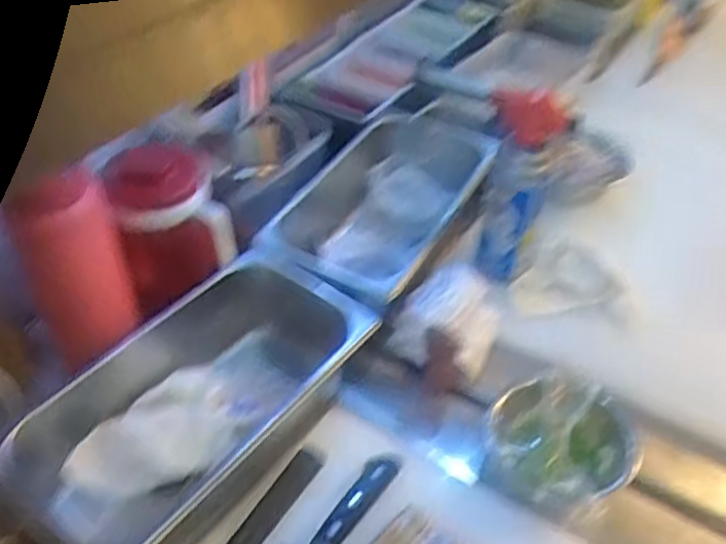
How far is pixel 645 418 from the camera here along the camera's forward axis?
0.77 meters

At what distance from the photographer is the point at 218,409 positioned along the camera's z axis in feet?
2.22

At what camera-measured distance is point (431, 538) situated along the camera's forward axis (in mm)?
621

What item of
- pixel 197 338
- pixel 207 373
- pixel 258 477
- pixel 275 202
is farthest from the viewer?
pixel 275 202

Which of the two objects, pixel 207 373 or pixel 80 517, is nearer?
pixel 80 517

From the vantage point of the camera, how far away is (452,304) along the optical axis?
0.77 meters

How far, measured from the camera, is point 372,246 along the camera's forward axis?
1003 millimetres

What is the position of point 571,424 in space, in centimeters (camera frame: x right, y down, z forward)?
(21.0, 15.4, 69.8)

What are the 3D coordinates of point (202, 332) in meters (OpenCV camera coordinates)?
(-0.193, 0.072, 0.863)

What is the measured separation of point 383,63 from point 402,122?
232 mm

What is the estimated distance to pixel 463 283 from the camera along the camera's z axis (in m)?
0.80

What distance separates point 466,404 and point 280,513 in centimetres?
24.4

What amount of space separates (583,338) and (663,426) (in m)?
0.15

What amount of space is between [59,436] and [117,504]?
0.302 ft

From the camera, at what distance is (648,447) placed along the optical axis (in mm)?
740

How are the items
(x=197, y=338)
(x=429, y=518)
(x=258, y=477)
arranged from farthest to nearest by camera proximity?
(x=197, y=338), (x=258, y=477), (x=429, y=518)

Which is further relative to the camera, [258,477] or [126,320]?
[126,320]

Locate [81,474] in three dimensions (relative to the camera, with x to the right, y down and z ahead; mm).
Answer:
(-252, 182, 650)

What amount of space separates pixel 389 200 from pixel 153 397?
0.50 metres

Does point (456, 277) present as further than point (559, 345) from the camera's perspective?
No

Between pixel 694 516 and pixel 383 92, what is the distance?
92.6cm

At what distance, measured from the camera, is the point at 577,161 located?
0.94 metres

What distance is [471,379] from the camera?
2.556ft
